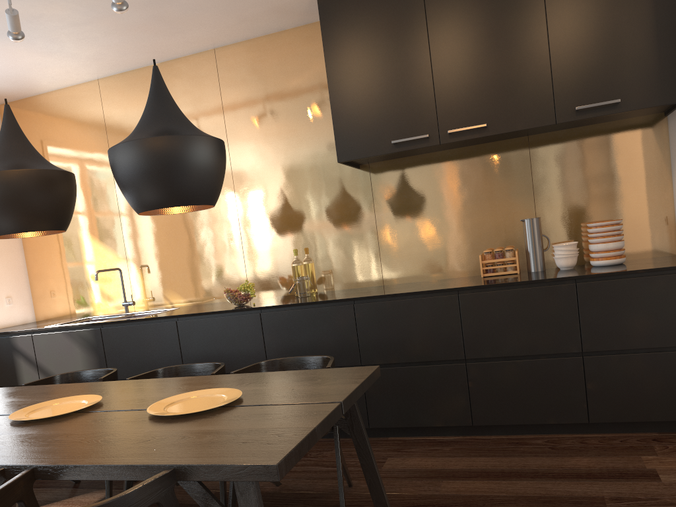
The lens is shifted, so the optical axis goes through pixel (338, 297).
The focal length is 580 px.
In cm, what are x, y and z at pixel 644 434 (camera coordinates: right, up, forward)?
(164, -74, 313)

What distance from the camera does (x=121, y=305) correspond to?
193 inches

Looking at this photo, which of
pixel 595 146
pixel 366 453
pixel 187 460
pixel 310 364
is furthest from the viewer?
pixel 595 146

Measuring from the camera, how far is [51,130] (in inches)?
193

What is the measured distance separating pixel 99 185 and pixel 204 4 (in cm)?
189

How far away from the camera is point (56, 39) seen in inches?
151

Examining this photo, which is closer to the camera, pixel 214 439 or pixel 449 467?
pixel 214 439

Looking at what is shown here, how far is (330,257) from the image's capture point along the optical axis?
4290mm

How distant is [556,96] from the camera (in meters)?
3.26

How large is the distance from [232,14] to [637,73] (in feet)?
8.13

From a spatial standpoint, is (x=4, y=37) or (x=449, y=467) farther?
(x=4, y=37)

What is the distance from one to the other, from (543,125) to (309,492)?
7.81 ft

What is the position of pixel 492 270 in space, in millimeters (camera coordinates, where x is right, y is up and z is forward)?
(1002, 176, 3794)

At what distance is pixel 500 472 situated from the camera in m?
2.89

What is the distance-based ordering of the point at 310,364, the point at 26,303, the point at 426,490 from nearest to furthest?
the point at 426,490 < the point at 310,364 < the point at 26,303

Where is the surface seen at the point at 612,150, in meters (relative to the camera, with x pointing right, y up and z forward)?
(1.71, 0.92, 3.63)

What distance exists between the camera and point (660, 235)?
3609 mm

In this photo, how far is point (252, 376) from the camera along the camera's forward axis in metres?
2.62

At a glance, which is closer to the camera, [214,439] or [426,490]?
[214,439]

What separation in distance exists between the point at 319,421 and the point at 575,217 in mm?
2661

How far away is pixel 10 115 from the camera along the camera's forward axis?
7.56 feet

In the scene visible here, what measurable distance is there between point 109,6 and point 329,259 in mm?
2109

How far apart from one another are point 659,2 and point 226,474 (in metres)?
3.20
